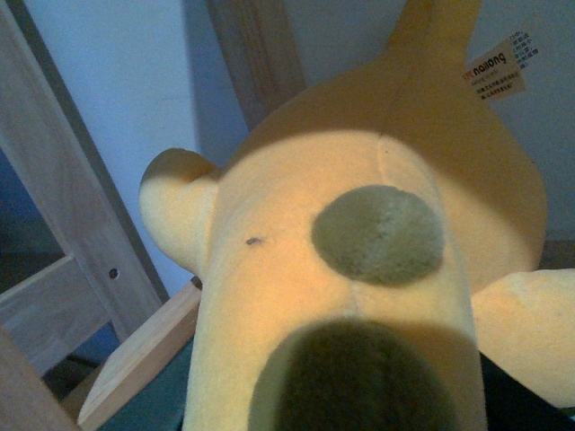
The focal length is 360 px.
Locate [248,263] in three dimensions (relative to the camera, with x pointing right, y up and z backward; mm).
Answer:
(-7, -8, -67)

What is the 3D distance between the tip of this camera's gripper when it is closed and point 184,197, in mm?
59

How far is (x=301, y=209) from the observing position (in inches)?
2.78

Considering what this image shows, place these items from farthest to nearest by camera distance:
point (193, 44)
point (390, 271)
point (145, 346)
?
point (193, 44), point (145, 346), point (390, 271)

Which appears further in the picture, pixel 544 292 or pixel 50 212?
pixel 50 212

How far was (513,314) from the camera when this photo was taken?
0.318 feet

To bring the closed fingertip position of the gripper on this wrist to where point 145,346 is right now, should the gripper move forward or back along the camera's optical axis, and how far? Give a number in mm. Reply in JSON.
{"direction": "forward", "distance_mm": 35}

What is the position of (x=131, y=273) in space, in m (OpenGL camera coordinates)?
(-0.189, -0.065, -0.432)

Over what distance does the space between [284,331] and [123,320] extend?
42.4 cm

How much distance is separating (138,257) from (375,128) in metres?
0.41

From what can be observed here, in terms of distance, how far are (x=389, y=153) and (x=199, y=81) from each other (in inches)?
11.35

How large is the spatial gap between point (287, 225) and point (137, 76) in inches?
13.90

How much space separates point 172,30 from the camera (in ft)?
1.03

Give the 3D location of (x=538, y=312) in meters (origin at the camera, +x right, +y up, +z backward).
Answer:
(0.067, -0.025, -0.095)

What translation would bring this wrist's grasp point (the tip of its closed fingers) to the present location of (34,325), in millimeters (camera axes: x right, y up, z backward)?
(-258, -83, -250)

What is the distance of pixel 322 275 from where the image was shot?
0.06m

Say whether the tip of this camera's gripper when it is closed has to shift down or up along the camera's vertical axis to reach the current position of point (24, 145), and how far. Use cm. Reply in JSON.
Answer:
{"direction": "up", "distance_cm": 9.5}

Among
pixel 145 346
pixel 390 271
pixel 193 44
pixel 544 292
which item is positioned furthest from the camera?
pixel 193 44

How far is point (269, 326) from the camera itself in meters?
0.06

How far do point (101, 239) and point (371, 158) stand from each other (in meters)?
0.40

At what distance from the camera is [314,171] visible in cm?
7.8

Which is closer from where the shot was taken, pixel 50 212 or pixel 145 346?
pixel 145 346

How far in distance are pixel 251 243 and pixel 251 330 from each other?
0.053ft

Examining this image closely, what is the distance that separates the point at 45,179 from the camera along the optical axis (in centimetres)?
35.9

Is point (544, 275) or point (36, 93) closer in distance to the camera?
point (544, 275)

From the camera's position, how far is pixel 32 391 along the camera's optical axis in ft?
0.36

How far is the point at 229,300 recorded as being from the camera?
6.6cm
